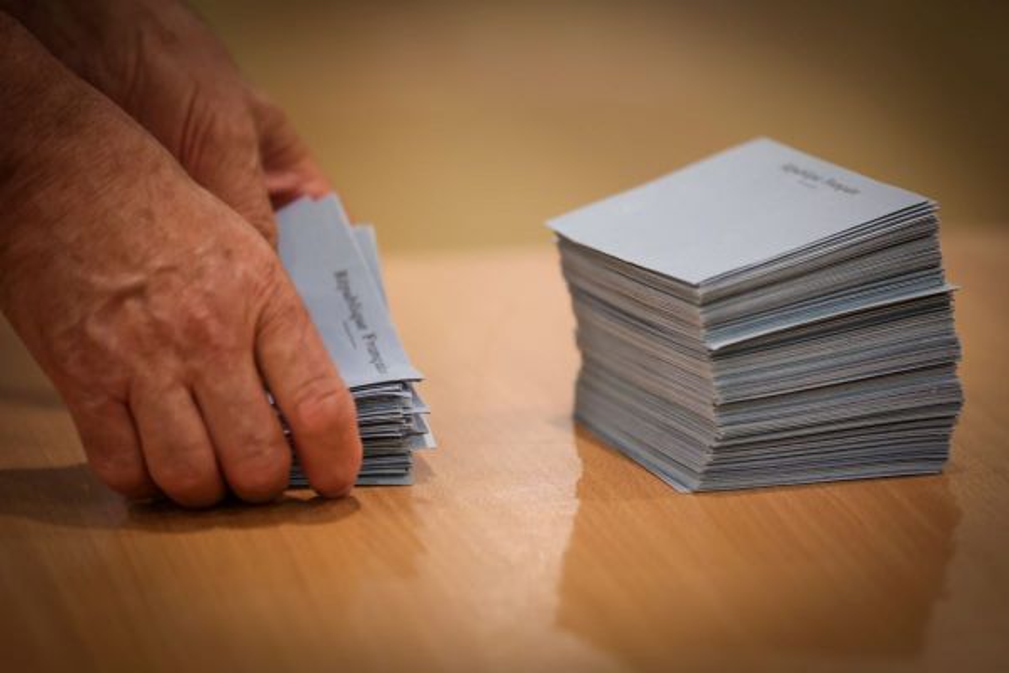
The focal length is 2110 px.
Q1. For this image, determine the depth of the white paper slip seen at (734, 212).
A1. ~30.5 inches

Q2. I need to know: is the spot at pixel (150, 14) nearer the camera than the spot at pixel (742, 259) is? Answer yes or no.
A2. no

Q3. Estimate depth: the spot at pixel (370, 389).
A3. ~29.2 inches

Q4. What distance is the spot at pixel (550, 347) from the camera at?
A4. ~37.3 inches

Q5. Estimate, in the real 3D scene, the distance from the spot at pixel (150, 14) to the white paper slip seen at (734, 212).
A5. ~10.3 inches

Q6. how far away is the spot at pixel (550, 347) from the spot at pixel (370, 389)
A6. ~8.5 inches

